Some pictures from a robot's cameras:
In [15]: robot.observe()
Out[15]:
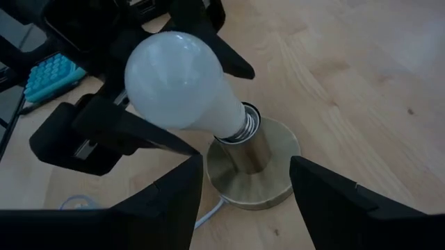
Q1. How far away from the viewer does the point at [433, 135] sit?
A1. about 20.3 centimetres

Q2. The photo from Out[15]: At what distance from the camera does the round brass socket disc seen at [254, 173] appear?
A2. about 22.0 centimetres

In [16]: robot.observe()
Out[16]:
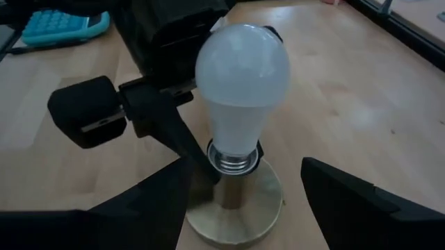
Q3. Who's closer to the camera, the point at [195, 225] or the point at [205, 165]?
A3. the point at [205, 165]

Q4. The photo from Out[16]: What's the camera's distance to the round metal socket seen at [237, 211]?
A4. about 20.7 centimetres

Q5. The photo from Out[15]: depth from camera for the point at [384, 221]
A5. about 5.3 centimetres

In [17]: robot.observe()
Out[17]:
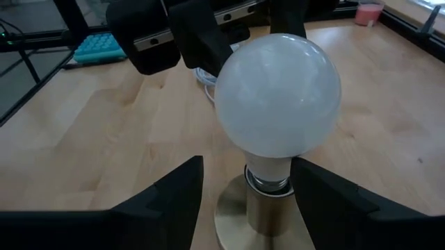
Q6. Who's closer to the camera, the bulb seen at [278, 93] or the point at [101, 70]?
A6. the bulb seen at [278, 93]

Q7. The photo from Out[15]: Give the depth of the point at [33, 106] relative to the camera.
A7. about 44.2 centimetres

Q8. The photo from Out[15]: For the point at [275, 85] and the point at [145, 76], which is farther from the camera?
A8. the point at [275, 85]

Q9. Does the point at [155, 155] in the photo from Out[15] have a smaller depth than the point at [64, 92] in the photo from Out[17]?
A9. yes

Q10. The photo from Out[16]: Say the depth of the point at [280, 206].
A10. about 21.3 centimetres

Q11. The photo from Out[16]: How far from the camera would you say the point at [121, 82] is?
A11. about 34.9 centimetres

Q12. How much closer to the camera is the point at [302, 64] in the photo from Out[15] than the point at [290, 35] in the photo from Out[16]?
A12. 13.8 centimetres

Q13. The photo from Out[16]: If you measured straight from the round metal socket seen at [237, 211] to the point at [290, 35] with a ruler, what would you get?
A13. about 36.0 centimetres

